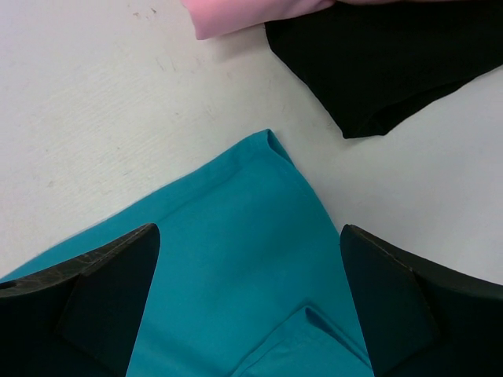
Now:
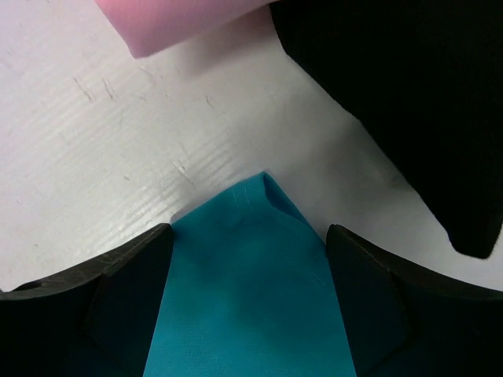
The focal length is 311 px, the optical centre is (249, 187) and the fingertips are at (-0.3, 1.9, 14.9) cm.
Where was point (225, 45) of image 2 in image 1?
[240, 47]
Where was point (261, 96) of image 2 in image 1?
[257, 75]
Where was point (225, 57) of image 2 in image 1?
[240, 53]
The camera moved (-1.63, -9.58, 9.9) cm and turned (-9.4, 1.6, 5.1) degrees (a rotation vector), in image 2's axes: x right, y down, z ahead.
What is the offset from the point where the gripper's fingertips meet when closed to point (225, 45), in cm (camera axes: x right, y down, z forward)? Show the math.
In image 1: (240, 47)
Lens distortion: small
With the camera's turn undone = (240, 47) rotated by (9.4, -1.6, -5.1) degrees = (214, -18)
Shift in y = -18 - 45 = -63 px
Pixels from centre = -18 - 187 = -205 px
Depth = (focal length * move down - pixels from centre * move ahead) / shift = (311 * (-9.58) - (-205) * 9.9) / (-63) = (-2979.38 - (-2029.5)) / (-63) = -949.88 / (-63) = 15.1 cm
Right of the camera = (x - centre x) * depth / focal length = (225 - 249) * 15.1 / 311 = -1.2 cm
Down from the camera = (y - centre y) * depth / focal length = (45 - 187) * 15.1 / 311 = -6.9 cm
From the fingertips = (right, down, depth) - fingertips = (-1.2, -6.9, 15.1) - (-0.3, 1.9, 14.9) = (-0.9, -8.8, 0.2) cm
Would the fingertips close on that exact spot? no
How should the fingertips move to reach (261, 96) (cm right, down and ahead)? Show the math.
In image 1: (257, 75)
Lens distortion: small
With the camera's turn undone = (257, 75) rotated by (9.4, -1.6, -5.1) degrees = (235, 13)
Shift in y = 13 - 96 = -83 px
Pixels from centre = 13 - 187 = -174 px
Depth = (focal length * move down - pixels from centre * move ahead) / shift = (311 * (-9.58) - (-174) * 9.9) / (-83) = (-2979.38 - (-1722.6)) / (-83) = -1256.78 / (-83) = 15.1 cm
Right of the camera = (x - centre x) * depth / focal length = (261 - 249) * 15.1 / 311 = 0.6 cm
Down from the camera = (y - centre y) * depth / focal length = (96 - 187) * 15.1 / 311 = -4.4 cm
From the fingertips = (right, down, depth) - fingertips = (0.6, -4.4, 15.1) - (-0.3, 1.9, 14.9) = (0.9, -6.3, 0.2) cm
Would the fingertips close on that exact spot? no
